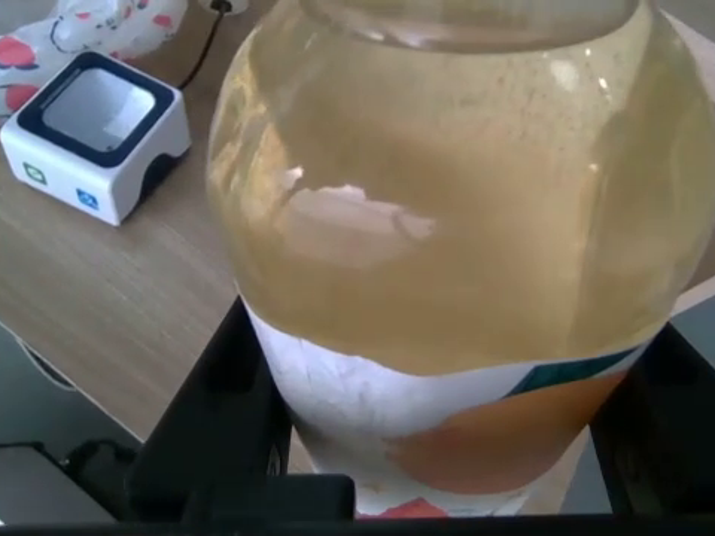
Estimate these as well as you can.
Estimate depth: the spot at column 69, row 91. That's 392 millimetres.
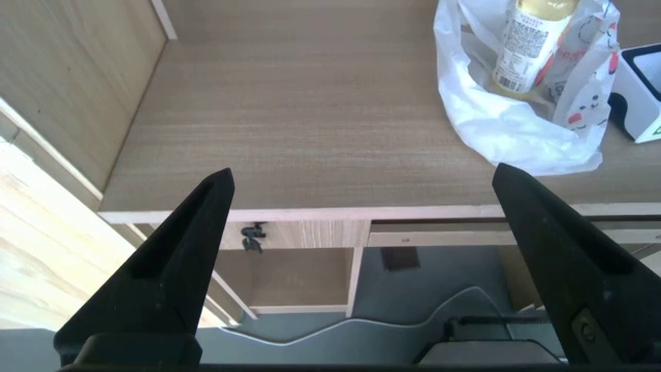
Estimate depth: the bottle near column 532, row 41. That's 400 millimetres.
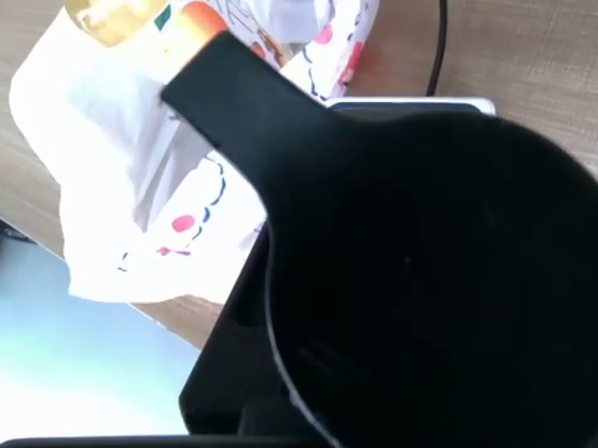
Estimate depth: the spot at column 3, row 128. That's 475 millimetres.
